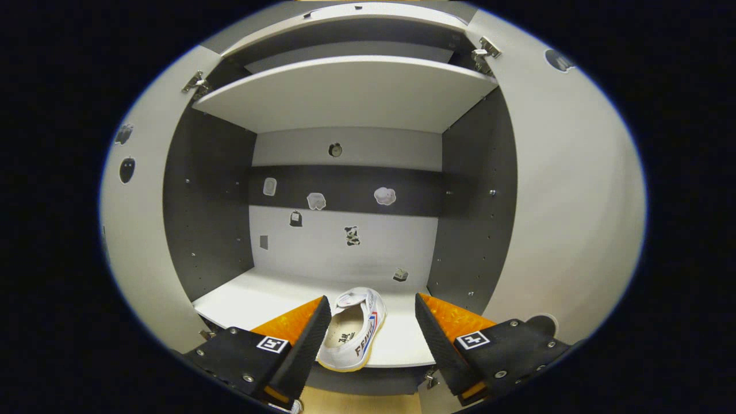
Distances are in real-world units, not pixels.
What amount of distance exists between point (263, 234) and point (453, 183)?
49.2 cm

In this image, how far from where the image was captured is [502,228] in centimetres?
16.6

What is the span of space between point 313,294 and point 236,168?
39.7cm

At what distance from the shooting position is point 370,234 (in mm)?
429

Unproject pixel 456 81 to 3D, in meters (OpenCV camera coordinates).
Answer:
(0.121, -0.202, 0.170)

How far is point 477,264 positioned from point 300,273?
0.429 m

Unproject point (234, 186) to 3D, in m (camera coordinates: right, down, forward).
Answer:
(-0.335, -0.071, 0.369)

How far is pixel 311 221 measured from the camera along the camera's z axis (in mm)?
434

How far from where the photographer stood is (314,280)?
1.475 feet

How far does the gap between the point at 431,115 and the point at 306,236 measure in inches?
16.51

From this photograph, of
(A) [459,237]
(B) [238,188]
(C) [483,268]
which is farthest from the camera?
(B) [238,188]

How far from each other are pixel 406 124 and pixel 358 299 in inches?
15.81

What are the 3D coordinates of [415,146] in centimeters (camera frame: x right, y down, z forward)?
(10.9, -17.3, 39.7)

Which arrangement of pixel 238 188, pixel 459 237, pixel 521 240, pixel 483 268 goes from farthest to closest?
1. pixel 238 188
2. pixel 459 237
3. pixel 483 268
4. pixel 521 240

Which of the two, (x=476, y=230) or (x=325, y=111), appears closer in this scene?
(x=476, y=230)

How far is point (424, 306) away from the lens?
4.71 inches

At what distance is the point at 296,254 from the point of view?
0.447 m

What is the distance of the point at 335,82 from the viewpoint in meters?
0.205

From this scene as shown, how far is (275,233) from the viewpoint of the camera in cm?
44.4

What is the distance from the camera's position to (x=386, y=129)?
397 mm

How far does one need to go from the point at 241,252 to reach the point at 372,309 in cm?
39.4

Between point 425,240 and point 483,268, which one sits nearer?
point 483,268

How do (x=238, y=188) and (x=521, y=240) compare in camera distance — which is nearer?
(x=521, y=240)
